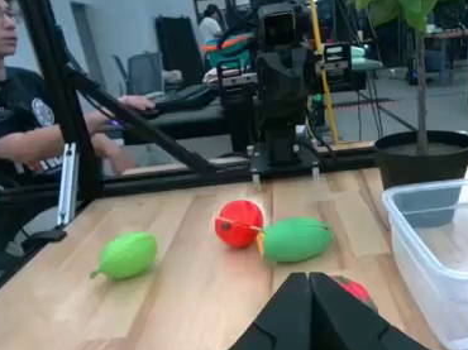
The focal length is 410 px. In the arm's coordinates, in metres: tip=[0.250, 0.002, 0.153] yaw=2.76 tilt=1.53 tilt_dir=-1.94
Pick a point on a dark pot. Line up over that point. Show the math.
Dark pot: pixel (407, 167)
Going straight down, the gripper lands: below the image
Offset right in the image: about 0.131 m
Offset up in the image: about 0.363 m
Image right, in the arm's axes = (cos(yaw), sin(yaw)) = (cos(2.76), sin(2.76)) = (-0.928, 0.372)
Image up, in the arm's axes = (-sin(yaw), cos(yaw)) = (-0.372, -0.928)
Move = offset right * image right + offset up * image up = 0.131 * (-0.928, 0.372) + 0.363 * (-0.372, -0.928) = (-0.257, -0.288) m
New position = tip + move = (0.250, 0.002) + (-0.257, -0.288) = (-0.007, -0.286) m
Distance to move = sqrt((-0.257)^2 + (-0.288)^2) = 0.386 m
Lined up before the move (within 0.02 m)? 0.386 >= 0.02, so no
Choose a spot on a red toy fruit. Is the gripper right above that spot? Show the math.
Red toy fruit: pixel (239, 221)
Going straight down, the gripper lands: below the image
Offset right in the image: about -0.069 m
Offset up in the image: about 0.360 m
Image right, in the arm's axes = (cos(yaw), sin(yaw)) = (cos(2.76), sin(2.76)) = (-0.928, 0.372)
Image up, in the arm's axes = (-sin(yaw), cos(yaw)) = (-0.372, -0.928)
Move = offset right * image right + offset up * image up = -0.069 * (-0.928, 0.372) + 0.360 * (-0.372, -0.928) = (-0.070, -0.360) m
New position = tip + move = (0.250, 0.002) + (-0.070, -0.360) = (0.180, -0.358) m
Distance to move = sqrt((-0.070)^2 + (-0.360)^2) = 0.367 m
Lined up (within 0.02 m)? 0.367 >= 0.02, so no
